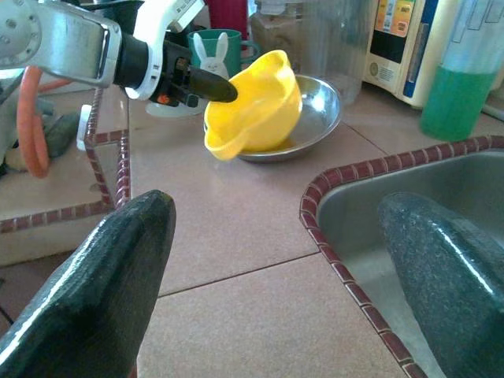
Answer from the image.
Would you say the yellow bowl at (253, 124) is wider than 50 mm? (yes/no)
Yes
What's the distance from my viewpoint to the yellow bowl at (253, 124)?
322 mm
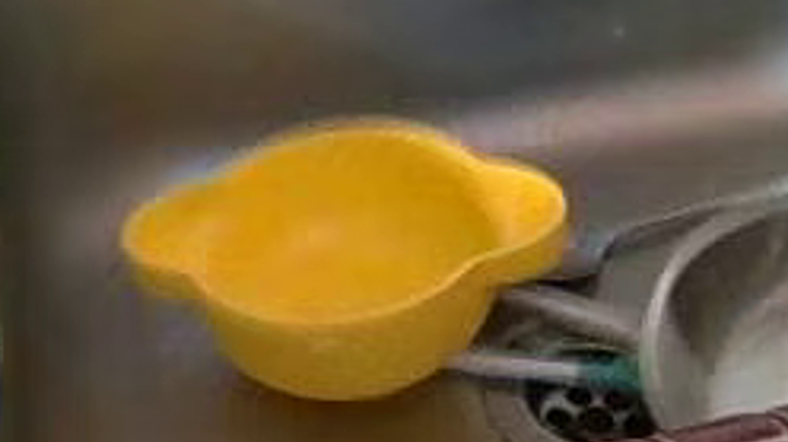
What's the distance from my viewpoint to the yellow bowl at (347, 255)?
441 mm
